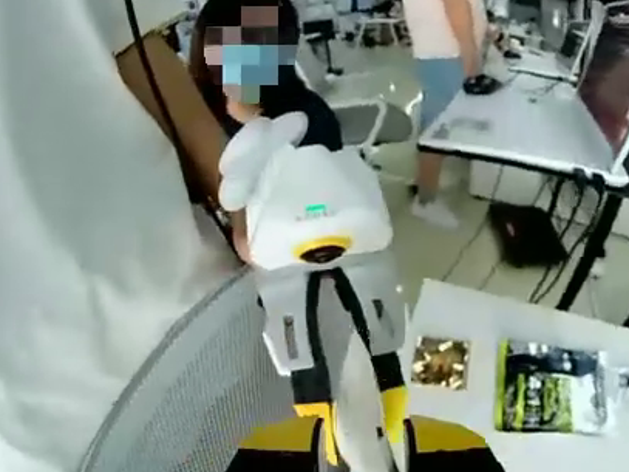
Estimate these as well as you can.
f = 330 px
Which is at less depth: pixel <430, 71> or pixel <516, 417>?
pixel <516, 417>
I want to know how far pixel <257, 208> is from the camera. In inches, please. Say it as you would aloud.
six inches
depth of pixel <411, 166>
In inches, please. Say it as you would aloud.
eighty inches
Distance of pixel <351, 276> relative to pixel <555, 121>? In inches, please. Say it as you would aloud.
seventeen inches
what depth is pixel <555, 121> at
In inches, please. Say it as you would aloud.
fourteen inches
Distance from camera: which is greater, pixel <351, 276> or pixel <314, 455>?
pixel <351, 276>
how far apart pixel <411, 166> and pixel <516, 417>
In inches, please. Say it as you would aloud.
seventy-seven inches
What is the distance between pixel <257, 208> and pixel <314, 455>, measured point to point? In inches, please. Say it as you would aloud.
four inches
